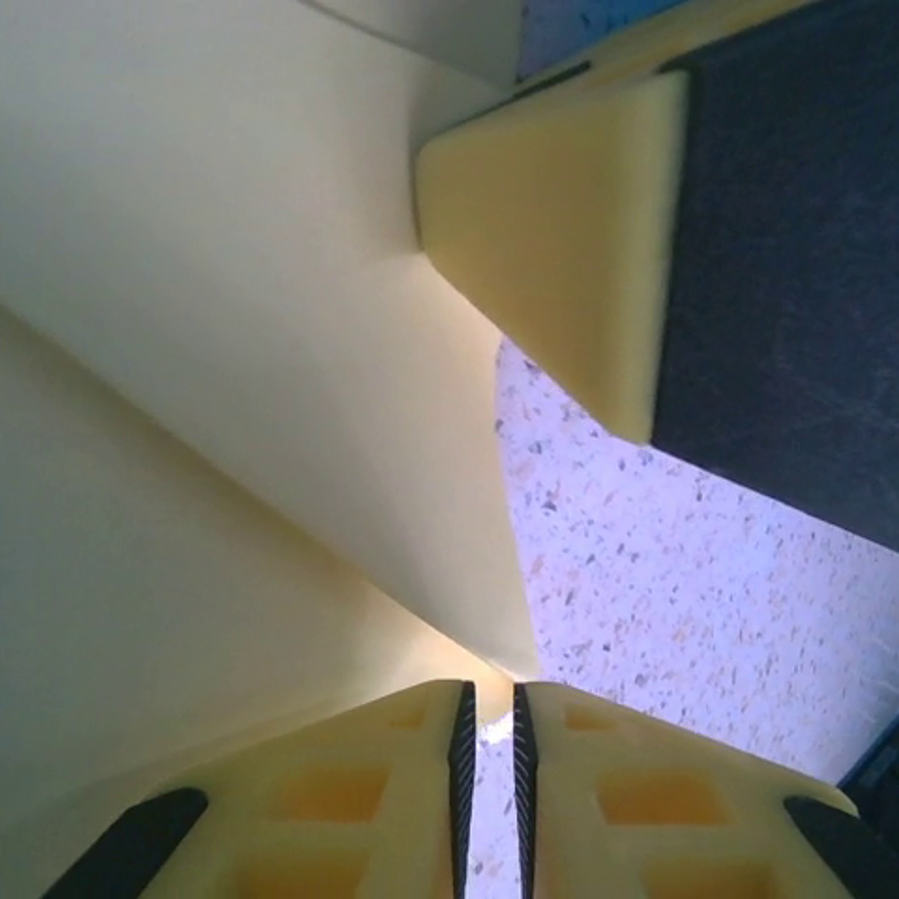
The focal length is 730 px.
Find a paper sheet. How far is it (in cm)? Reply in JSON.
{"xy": [171, 178], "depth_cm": 7.1}
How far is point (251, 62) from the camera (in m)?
0.07
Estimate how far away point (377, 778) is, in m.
0.07
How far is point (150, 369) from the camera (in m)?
0.07
